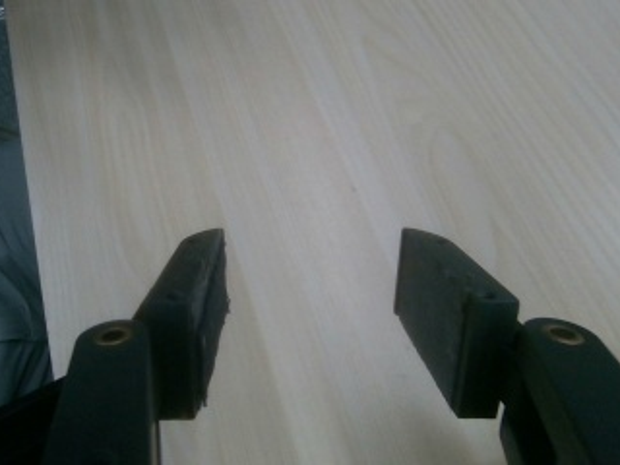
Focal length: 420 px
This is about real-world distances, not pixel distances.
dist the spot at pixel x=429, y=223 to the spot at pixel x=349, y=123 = 0.083 m
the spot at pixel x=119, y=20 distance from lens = 0.301 m
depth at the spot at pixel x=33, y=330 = 0.261 m
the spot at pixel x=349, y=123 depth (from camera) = 0.279 m
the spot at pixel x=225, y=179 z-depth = 0.258 m
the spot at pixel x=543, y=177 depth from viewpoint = 0.273 m
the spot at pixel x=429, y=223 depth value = 0.256 m
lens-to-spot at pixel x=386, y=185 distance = 0.264 m
